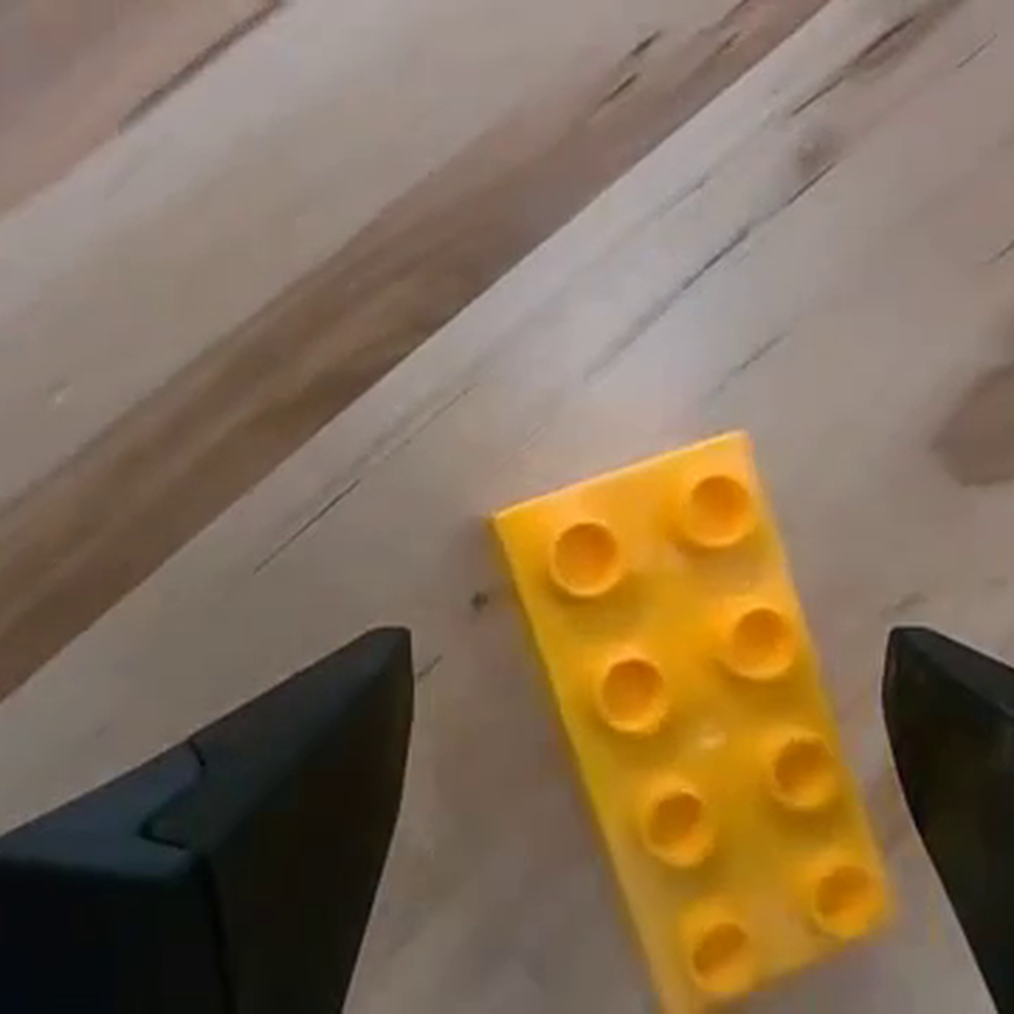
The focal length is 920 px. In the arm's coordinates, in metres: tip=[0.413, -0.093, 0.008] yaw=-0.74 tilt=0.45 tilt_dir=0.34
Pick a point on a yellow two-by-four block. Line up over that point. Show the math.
Yellow two-by-four block: pixel (697, 716)
Where the gripper would land: (659, 674)
Error right in the image: about 0.003 m
Error up in the image: about -0.005 m
Image right, in the arm's axes = (cos(yaw), sin(yaw)) = (cos(-0.74), sin(-0.74)) = (0.738, -0.674)
Image up, in the arm's axes = (-sin(yaw), cos(yaw)) = (0.674, 0.738)
Move = error right * image right + error up * image up = 0.003 * (0.738, -0.674) + (-0.005) * (0.674, 0.738) = (-0.001, -0.006) m
New position = tip + move = (0.413, -0.093) + (-0.001, -0.006) = (0.412, -0.099) m
Length of the move = sqrt((-0.001)^2 + (-0.006)^2) = 0.006 m
Already lined up (within 0.02 m)? 0.006 < 0.02, so yes
